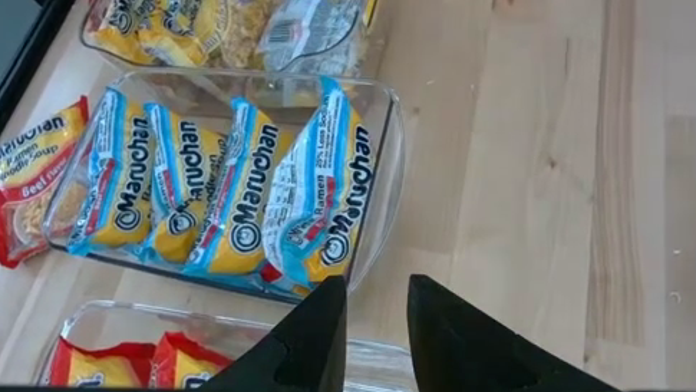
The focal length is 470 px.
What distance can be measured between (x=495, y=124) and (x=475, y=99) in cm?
3.0

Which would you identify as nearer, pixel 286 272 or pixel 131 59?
pixel 286 272

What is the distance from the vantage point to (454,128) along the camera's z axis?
401 millimetres

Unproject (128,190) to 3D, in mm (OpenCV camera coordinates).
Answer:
(-160, -4, 333)

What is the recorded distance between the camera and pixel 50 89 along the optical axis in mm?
538

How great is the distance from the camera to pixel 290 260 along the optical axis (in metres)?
0.269

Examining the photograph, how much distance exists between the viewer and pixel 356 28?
41.4 centimetres

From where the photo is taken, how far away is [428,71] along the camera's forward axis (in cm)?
43.2

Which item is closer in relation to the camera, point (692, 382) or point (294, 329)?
point (294, 329)

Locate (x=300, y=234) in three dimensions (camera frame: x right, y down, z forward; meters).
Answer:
(-0.029, 0.023, 0.278)

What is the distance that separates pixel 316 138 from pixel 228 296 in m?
0.169

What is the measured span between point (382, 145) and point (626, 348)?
0.208 metres

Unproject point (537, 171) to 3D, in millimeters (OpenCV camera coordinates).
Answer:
(148, -19, 369)

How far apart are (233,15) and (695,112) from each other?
0.394 meters

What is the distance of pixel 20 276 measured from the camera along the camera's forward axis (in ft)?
1.432

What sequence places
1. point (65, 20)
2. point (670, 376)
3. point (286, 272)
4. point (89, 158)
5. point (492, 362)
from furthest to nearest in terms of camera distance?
point (65, 20)
point (89, 158)
point (670, 376)
point (286, 272)
point (492, 362)

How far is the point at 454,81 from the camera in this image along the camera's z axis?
1.384 ft

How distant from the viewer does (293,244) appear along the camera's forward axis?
27.4 cm

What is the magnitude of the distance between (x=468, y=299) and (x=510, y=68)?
0.209 m

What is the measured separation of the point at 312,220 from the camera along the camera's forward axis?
0.945ft

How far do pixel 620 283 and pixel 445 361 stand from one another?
11.83 inches

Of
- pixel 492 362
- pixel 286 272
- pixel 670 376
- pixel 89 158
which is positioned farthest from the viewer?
pixel 89 158
